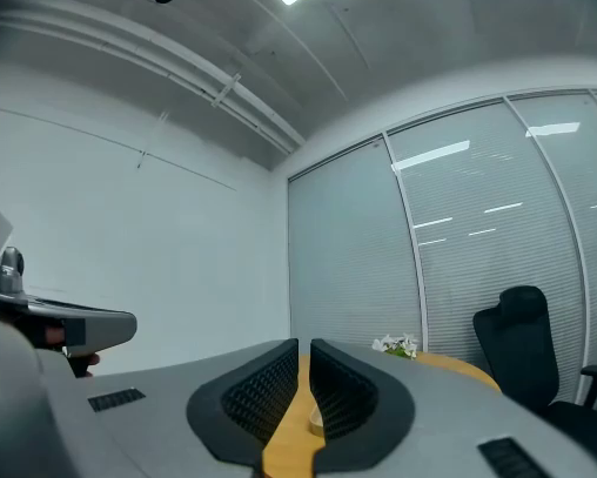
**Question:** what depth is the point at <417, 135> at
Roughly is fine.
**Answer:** 1.1 metres

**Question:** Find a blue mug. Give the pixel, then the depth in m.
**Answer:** I don't see any blue mug in this image.

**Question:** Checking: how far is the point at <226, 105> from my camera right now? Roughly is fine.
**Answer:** 1.2 metres

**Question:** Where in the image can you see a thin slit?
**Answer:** <303, 345>

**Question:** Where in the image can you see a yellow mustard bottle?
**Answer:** I can't find the yellow mustard bottle in this picture.

